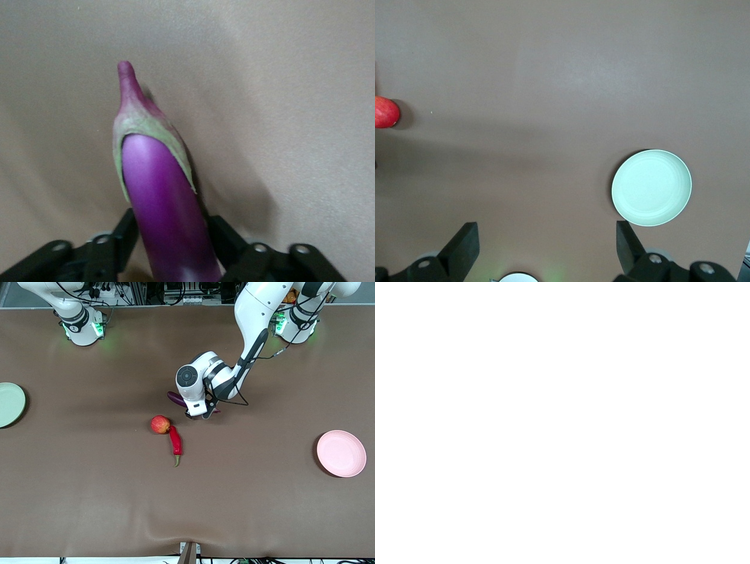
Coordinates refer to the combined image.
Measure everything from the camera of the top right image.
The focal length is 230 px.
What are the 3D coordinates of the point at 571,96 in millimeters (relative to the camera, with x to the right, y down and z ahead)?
(24, -115, 614)

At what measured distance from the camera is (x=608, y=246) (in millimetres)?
701

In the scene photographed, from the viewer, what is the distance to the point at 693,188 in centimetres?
67.1

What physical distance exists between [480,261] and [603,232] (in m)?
0.380

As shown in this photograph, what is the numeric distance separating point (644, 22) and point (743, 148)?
0.444 meters

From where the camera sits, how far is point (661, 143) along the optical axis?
2.111ft

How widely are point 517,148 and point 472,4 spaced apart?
1.225 feet

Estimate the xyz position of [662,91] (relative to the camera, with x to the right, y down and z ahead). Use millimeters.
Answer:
(266, -131, 616)

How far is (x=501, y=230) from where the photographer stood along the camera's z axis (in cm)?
68.3

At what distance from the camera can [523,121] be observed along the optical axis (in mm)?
624

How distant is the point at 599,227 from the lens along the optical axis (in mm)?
689

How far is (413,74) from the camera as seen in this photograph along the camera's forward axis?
1.944 ft

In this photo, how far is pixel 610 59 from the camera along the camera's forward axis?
59.7 centimetres

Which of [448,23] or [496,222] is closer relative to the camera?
[448,23]

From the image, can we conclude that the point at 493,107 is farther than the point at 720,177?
No

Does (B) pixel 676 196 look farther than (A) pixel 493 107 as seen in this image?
Yes

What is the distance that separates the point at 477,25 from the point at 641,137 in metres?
0.512
